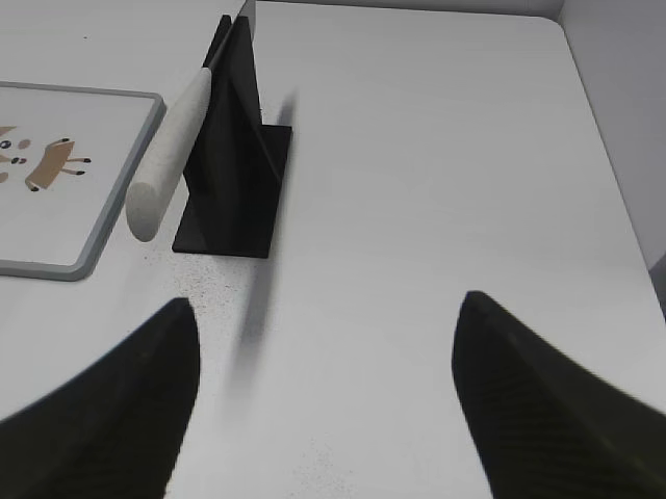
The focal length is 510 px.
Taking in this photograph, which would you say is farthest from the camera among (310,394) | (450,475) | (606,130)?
(606,130)

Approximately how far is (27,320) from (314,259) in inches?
8.47

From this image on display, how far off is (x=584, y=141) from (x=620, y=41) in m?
0.103

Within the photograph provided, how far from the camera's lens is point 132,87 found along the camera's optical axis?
0.538 meters

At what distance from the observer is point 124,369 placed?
8.8 cm

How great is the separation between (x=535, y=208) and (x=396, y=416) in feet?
0.735

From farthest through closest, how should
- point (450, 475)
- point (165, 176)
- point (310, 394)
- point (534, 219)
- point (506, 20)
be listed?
point (506, 20)
point (534, 219)
point (310, 394)
point (450, 475)
point (165, 176)

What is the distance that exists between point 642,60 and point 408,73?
0.725 ft

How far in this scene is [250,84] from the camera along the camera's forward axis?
0.436 metres

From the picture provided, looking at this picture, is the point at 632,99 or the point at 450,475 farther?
the point at 632,99

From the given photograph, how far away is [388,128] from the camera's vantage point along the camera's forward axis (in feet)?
1.664

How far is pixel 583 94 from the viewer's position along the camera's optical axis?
0.547m

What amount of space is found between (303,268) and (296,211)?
5.9 centimetres

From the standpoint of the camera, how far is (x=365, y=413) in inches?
13.28

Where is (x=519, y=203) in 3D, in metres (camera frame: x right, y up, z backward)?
(0.162, 0.024, -0.450)

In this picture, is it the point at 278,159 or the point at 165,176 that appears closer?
the point at 165,176

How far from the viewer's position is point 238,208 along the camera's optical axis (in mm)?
419

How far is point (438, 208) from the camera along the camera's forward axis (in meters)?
0.445

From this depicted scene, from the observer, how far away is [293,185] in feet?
1.507

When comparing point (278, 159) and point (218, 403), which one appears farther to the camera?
point (278, 159)

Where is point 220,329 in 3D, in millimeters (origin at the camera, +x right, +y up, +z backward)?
(-84, -72, -373)

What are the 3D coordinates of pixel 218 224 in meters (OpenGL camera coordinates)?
(-0.087, 0.005, -0.381)

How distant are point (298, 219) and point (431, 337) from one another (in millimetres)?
148
